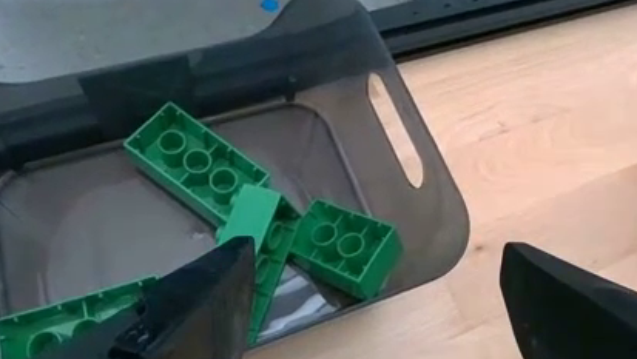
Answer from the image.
- At what distance from the camera does the grey bin seen at 418,231 appear?
- Around 0.226 m.
- Depth of the spot at pixel 329,271 from the viewer?
- I'd estimate 0.228 m.
- I want to know how far the spot at pixel 30,197 is from the grey bin seen at 418,231.
- About 0.189 m apart.
